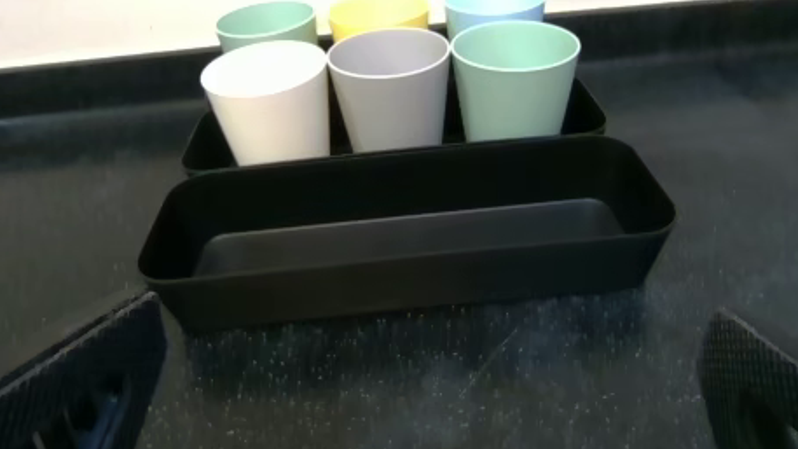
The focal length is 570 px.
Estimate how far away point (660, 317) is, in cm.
27.5
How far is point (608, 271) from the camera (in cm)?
27.7
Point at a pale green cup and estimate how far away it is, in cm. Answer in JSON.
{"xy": [515, 55], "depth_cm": 37.6}
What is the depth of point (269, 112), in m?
0.326
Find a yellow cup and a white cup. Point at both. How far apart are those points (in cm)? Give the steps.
Yellow cup: at (372, 11), depth ≈ 44.5 cm
White cup: at (257, 77), depth ≈ 37.1 cm
Difference across the image ≈ 9.5 cm
Depth difference = 44.5 − 37.1 = 7.4 cm
Total distance = √(difference across the image² + depth difference²) = √(9.5² + 7.4²) = 12.0 cm
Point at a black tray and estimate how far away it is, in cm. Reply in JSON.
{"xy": [521, 219], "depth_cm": 34.2}
